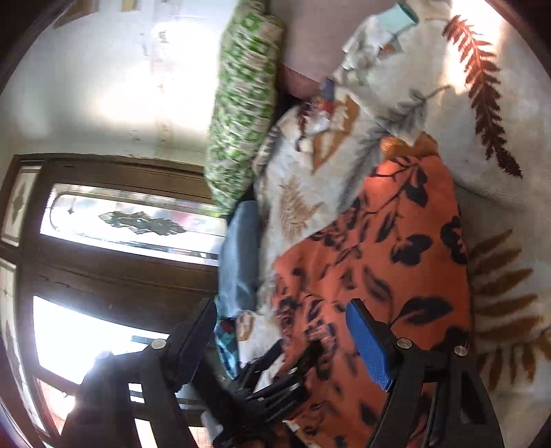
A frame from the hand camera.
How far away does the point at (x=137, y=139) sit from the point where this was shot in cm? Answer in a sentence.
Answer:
It's 101.5 cm away.
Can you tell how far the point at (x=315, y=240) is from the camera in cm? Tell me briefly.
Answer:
25.5 cm, roughly.
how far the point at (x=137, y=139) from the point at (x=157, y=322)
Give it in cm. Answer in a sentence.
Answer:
My estimate is 112.6 cm.
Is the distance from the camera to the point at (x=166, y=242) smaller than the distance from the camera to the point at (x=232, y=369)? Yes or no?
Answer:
no
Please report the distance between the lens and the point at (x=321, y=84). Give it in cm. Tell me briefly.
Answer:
Maybe 34.9 cm.
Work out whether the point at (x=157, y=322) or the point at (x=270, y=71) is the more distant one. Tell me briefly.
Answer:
The point at (x=157, y=322).
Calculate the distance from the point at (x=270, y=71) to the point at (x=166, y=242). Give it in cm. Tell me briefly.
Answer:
About 104.0 cm.
